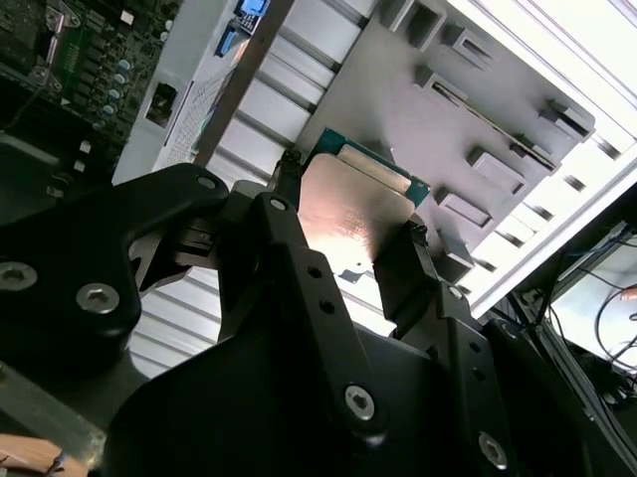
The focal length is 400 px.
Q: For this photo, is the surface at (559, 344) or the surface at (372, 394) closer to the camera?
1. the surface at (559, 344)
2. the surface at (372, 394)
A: 2
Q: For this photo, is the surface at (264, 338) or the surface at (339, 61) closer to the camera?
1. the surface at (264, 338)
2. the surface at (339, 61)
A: 1
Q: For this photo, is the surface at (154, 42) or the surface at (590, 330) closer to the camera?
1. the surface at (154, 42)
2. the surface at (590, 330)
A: 1
